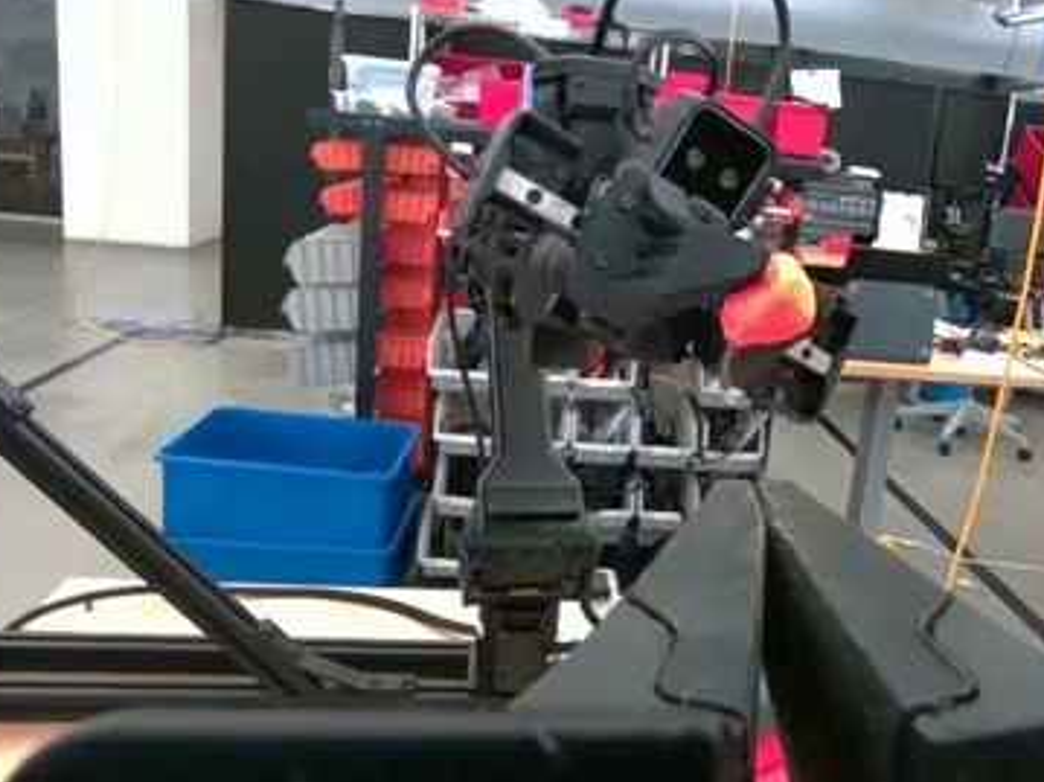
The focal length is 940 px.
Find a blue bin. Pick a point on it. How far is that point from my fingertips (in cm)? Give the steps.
Where the fingertips would meet: at (749, 515), depth ≈ 10.9 cm
Blue bin: at (283, 478), depth ≈ 212.1 cm
Ahead = object depth - fingertip depth = 212.1 - 10.9 = 201.2 cm
Right of the fingertips ≈ -86.1 cm
Down from the fingertips ≈ 26.0 cm
Distance = sqrt(ahead^2 + right^2 + down^2) = sqrt(201.2^2 + (-86.1)^2 + 26.0^2) = 220.4 cm
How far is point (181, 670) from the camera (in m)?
0.614
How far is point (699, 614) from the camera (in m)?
0.071
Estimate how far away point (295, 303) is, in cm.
257.7
